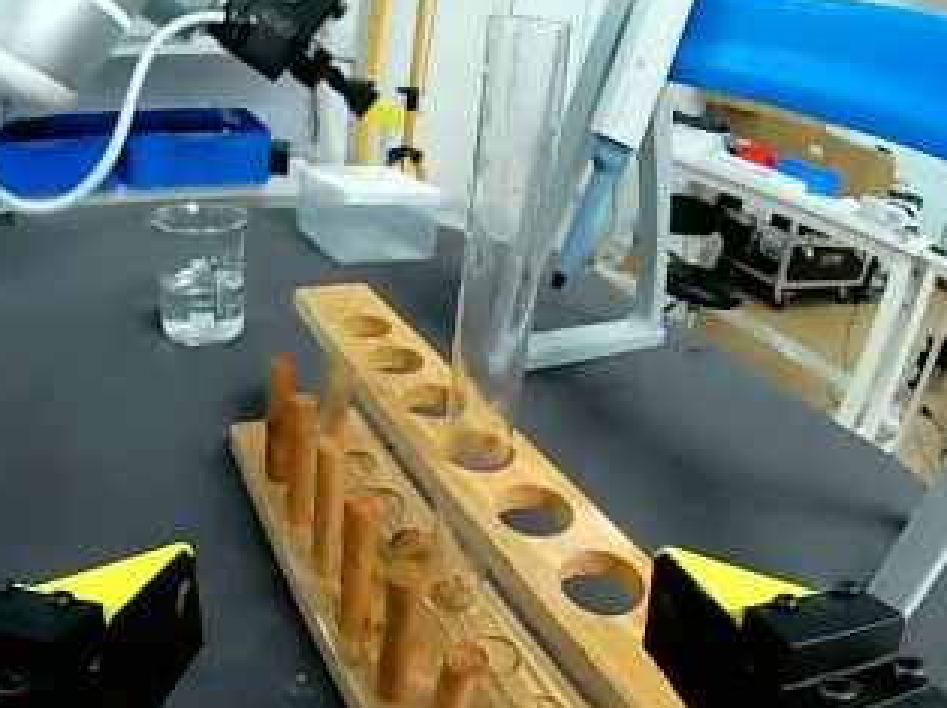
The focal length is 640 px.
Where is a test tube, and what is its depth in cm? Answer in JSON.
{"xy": [514, 218], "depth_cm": 15.7}
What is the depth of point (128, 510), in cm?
25.9
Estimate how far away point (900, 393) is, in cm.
217.6
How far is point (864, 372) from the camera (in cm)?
152.3
